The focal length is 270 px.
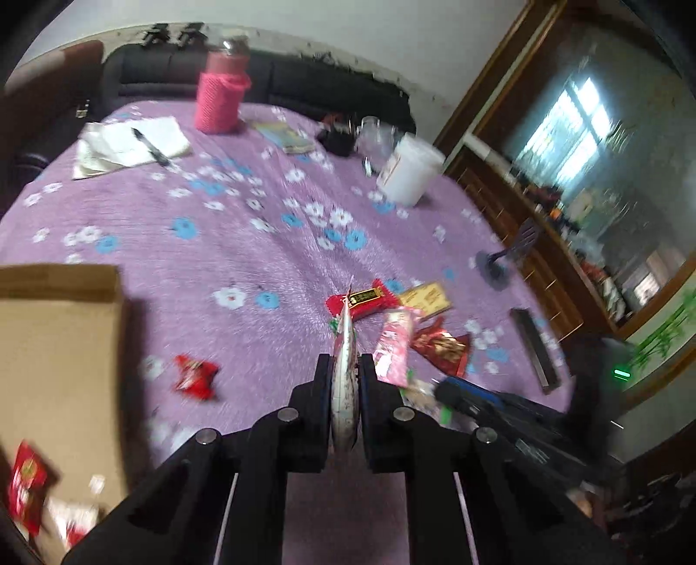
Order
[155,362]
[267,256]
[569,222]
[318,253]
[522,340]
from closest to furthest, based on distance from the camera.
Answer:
[155,362] < [267,256] < [318,253] < [522,340] < [569,222]

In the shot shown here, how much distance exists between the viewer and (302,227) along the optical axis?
0.942 ft

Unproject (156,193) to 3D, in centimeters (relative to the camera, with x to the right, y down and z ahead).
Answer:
(-21.4, -11.2, 23.2)

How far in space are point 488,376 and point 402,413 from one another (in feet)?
0.852

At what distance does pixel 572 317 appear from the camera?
0.735 meters

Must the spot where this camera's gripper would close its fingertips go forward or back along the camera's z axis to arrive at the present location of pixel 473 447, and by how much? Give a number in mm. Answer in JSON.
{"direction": "back", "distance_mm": 68}

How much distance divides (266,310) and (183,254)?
0.310ft

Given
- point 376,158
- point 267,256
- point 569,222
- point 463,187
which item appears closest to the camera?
point 267,256

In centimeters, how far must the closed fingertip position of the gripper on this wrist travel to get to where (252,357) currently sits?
8.8

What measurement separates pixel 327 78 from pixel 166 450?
4.991 feet

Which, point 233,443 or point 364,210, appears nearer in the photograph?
point 233,443

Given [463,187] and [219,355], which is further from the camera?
[463,187]

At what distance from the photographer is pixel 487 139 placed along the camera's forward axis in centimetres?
115.1

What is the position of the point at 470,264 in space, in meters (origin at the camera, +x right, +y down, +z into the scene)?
(0.212, -0.046, 0.419)

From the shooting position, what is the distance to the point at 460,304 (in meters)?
0.337

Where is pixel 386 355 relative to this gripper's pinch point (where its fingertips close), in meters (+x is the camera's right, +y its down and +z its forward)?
(0.034, 0.018, 0.086)

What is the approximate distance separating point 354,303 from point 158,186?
0.864 ft

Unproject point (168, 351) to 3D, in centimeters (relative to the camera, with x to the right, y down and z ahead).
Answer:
(-12.5, 4.2, 15.7)

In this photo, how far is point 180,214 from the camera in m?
0.229

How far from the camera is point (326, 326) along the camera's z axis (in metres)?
0.228

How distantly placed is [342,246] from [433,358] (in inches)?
6.16

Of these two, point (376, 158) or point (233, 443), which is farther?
point (376, 158)

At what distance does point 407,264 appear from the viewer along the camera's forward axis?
33.4cm

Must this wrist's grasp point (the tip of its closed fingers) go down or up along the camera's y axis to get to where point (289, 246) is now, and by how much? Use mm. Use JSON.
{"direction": "up", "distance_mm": 81}

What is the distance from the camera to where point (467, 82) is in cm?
128.1

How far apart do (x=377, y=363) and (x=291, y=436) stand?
0.479ft

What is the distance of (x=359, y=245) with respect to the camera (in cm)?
30.4
